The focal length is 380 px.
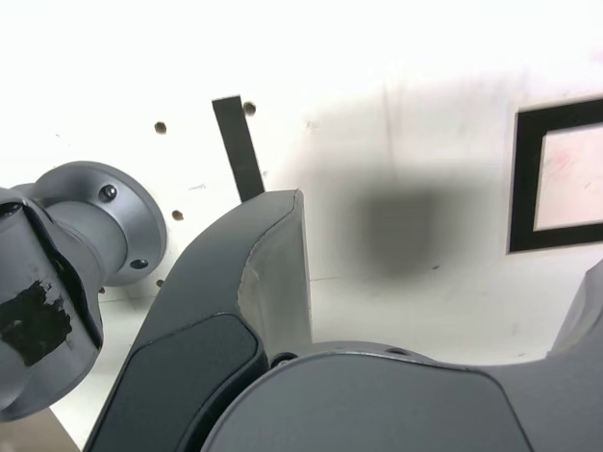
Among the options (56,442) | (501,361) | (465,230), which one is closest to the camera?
(465,230)

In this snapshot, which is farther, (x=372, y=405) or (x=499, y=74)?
(x=499, y=74)

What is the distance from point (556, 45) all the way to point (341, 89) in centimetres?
12.6

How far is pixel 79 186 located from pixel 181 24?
0.131 meters

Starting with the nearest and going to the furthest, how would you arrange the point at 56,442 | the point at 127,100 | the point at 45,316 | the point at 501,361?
the point at 45,316, the point at 127,100, the point at 501,361, the point at 56,442

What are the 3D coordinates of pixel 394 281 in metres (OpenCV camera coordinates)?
(0.074, 0.044, 0.301)

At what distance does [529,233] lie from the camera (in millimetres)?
273

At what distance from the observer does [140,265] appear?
0.959 feet

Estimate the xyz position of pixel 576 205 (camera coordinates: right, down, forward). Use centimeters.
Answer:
(19.2, -1.4, 26.1)

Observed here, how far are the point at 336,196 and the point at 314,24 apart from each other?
11.1 cm

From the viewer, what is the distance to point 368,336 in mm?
328

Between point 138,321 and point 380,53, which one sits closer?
point 380,53

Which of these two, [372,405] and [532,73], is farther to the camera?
[532,73]

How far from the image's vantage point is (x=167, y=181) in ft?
0.901

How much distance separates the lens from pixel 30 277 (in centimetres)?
18.1

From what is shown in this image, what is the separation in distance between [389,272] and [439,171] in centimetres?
8.7

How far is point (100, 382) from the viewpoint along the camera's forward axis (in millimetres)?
384

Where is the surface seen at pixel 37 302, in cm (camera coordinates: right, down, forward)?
(-13.3, 3.9, 18.6)

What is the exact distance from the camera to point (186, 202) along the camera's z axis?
0.281 metres

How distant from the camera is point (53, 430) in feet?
1.409

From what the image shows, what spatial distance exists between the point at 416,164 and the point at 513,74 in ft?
0.251

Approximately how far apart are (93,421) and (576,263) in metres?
0.501

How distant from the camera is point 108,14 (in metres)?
0.227
